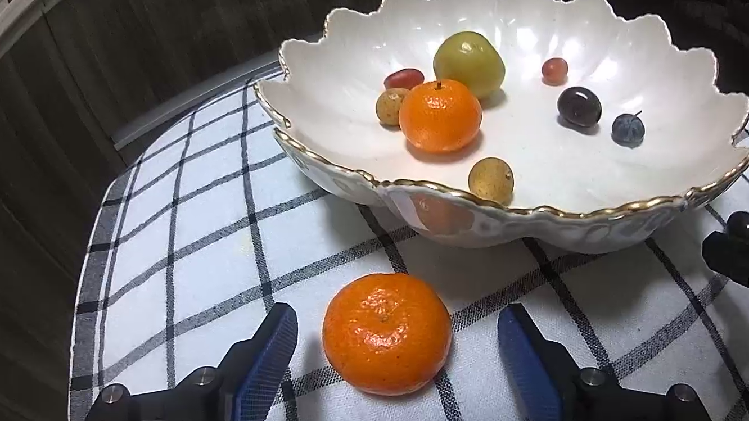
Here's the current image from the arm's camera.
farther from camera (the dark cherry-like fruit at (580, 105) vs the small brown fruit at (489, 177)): the dark cherry-like fruit
